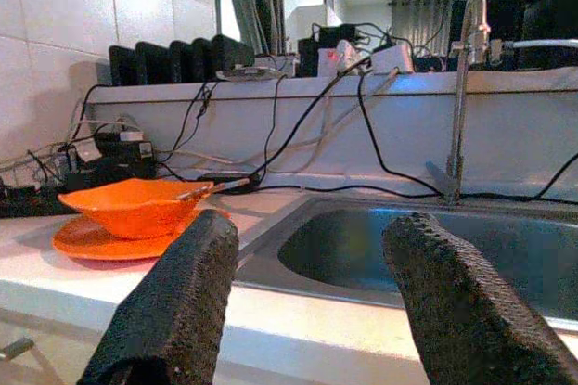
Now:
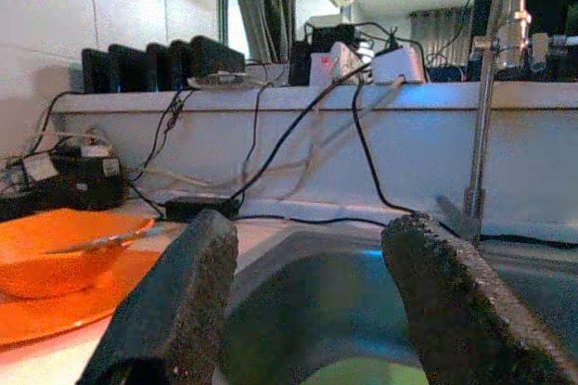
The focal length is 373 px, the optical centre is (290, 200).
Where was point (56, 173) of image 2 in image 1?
[100, 155]
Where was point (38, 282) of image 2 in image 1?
[143, 226]
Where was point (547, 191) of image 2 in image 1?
[511, 156]
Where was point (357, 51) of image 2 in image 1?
[356, 46]
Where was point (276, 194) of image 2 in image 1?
[292, 167]
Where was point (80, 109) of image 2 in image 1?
[113, 100]
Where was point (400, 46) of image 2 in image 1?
[394, 44]
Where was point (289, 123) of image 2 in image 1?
[305, 108]
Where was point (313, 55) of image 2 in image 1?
[319, 50]
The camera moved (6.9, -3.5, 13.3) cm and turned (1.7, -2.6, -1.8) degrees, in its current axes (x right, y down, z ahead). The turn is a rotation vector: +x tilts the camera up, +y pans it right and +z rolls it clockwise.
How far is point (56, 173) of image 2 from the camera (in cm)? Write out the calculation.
Same point in image 1: (100, 155)
Lens distortion: small
Corrected for the turn = (100, 155) rotated by (-1.7, 2.6, 1.8) degrees = (123, 162)
Parallax in x = 123 - 56 = 67 px
Pixels from centre = 123 - 290 = -167 px
Depth = (focal length · move right - pixels from centre · move ahead) / parallax = (373 · 6.9 - (-167) · 13.3) / 67 = (2573.7 - (-2221.1)) / 67 = 4794.8 / 67 = 71.6 cm
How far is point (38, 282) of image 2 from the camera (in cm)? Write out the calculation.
Same point in image 1: (143, 226)
Lens distortion: small
Corrected for the turn = (143, 226) rotated by (-1.7, 2.6, 1.8) degrees = (161, 232)
Parallax in x = 161 - 38 = 123 px
Pixels from centre = 161 - 290 = -129 px
Depth = (focal length · move right - pixels from centre · move ahead) / parallax = (373 · 6.9 - (-129) · 13.3) / 123 = (2573.7 - (-1715.7)) / 123 = 4289.4 / 123 = 34.9 cm
